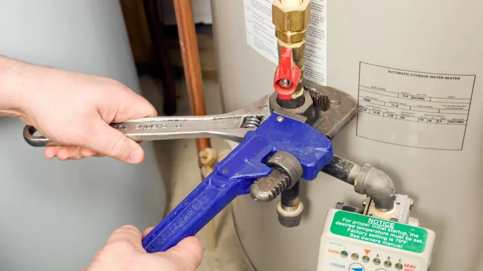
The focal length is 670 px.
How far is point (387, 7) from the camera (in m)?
0.61
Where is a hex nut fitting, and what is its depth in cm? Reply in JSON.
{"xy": [298, 110], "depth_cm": 68.1}
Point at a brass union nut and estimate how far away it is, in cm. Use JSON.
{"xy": [290, 36], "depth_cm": 62.7}
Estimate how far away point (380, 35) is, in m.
0.63
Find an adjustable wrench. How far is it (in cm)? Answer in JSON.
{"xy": [245, 159], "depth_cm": 64.2}
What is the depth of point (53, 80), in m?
0.73
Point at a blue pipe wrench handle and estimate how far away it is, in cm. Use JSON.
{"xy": [241, 176], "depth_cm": 62.8}
